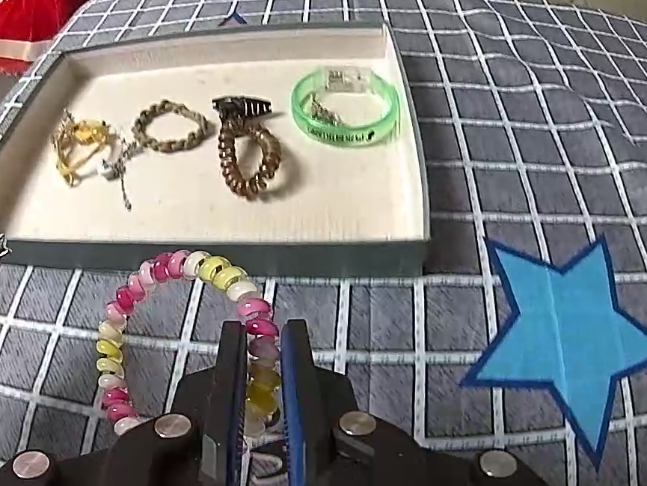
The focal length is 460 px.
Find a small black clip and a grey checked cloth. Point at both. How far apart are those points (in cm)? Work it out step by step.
Small black clip: at (235, 106), depth ≈ 30.0 cm
Grey checked cloth: at (568, 126), depth ≈ 28.2 cm
Difference across the image ≈ 24.6 cm
Depth difference = 30.0 - 28.2 = 1.8 cm
Distance = sqrt(difference across the image^2 + depth difference^2) = sqrt(24.6^2 + 1.8^2) = 24.7 cm
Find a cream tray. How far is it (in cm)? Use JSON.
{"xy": [336, 211], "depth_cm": 26.3}
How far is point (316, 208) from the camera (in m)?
0.266
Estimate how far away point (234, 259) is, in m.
0.231
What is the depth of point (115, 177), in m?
0.304
